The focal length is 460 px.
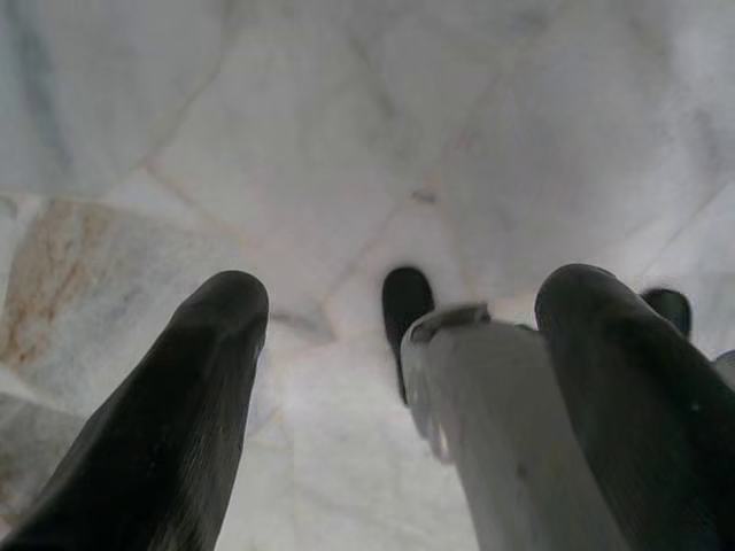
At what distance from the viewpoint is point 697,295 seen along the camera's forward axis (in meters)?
0.608

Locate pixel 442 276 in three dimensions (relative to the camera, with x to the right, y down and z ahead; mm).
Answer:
(98, -2, 613)

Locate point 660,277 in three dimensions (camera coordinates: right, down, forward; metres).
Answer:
(0.388, -0.001, 0.607)

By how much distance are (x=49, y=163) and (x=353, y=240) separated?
432 mm

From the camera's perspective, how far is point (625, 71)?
0.586m

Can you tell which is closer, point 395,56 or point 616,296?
point 616,296

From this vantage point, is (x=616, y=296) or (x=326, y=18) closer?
(x=616, y=296)

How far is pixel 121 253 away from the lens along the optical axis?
631mm

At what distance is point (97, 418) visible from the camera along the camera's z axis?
0.069m

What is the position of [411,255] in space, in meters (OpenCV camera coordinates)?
(0.057, -0.029, 0.613)

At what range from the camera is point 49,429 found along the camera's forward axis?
25.80 inches

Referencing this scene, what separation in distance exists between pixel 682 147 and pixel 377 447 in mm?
568

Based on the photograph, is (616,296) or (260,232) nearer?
(616,296)

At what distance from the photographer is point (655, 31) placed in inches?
22.88

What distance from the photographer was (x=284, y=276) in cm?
62.3

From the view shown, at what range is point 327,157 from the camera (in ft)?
1.993

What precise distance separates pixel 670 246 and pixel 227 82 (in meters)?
0.624

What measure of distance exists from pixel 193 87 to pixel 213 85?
0.088 ft

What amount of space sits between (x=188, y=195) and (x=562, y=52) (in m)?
0.524

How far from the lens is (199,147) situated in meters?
0.613

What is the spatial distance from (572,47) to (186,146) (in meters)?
0.520
